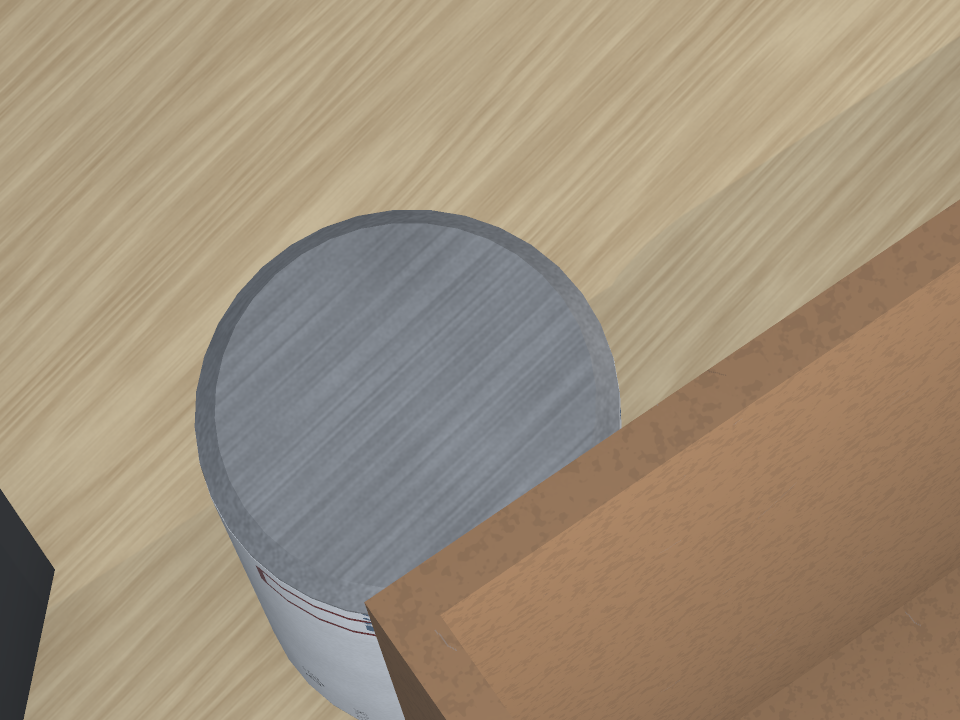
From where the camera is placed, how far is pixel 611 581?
51.8 centimetres

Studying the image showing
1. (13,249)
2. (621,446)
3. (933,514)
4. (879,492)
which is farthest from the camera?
(13,249)

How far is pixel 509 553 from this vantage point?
47.4 centimetres

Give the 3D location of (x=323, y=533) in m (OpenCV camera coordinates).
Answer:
(-0.027, 0.030, 0.591)

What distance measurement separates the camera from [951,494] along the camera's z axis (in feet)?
2.047

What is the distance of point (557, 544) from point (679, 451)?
0.021 metres

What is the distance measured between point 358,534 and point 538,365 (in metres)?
0.043

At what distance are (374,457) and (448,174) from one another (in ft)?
0.475

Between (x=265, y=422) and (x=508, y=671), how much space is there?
90 millimetres

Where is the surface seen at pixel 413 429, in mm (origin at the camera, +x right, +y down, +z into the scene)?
(-11, 12, 596)

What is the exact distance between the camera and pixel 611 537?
1.623 ft

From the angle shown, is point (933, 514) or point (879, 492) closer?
point (879, 492)

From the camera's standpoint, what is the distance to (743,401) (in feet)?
1.573

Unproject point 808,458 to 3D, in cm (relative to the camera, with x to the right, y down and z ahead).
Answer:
(5.0, 1.5, 52.9)

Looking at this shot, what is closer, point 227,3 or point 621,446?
point 621,446

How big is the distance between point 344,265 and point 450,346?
0.024m

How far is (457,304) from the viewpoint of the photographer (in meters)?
0.602

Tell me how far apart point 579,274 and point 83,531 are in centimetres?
11.5

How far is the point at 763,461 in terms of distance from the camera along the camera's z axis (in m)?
0.513

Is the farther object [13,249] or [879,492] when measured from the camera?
[13,249]

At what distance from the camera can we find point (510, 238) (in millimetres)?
609

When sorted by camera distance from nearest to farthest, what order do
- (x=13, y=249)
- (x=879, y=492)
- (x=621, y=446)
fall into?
(x=621, y=446)
(x=879, y=492)
(x=13, y=249)

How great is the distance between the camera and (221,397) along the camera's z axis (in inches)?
23.60
